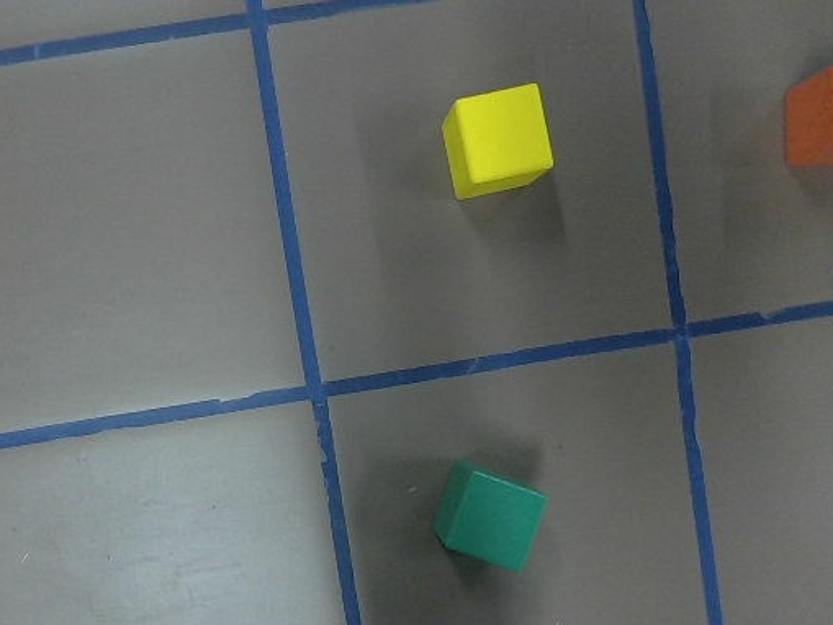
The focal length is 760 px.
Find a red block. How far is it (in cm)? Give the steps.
Location: (814, 102)
Opposite edges: (813, 77), (813, 164)
Apparent size = 164 - 77 = 87 px
Real size: about 5.2 cm
Depth = focal length * real size / apparent size = 760 * 5.2 / 87 = 45.4 cm
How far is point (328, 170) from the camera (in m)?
0.482
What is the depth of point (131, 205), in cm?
48.0
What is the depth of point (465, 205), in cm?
48.6
